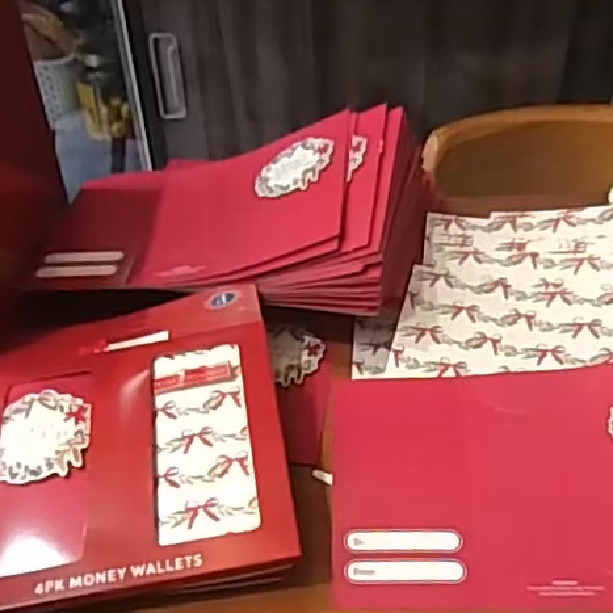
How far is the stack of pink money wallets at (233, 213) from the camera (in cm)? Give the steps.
Endpoints: (68, 206), (423, 236)
Real size ≈ 28.1 cm
Size in the image = sqrt((423 - 68)^2 + (236 - 206)^2) = 356 px
Focal length ≈ 780 px
Depth = focal length * real size / size in the image = 780 * 28.1 / 356 = 61.6 cm
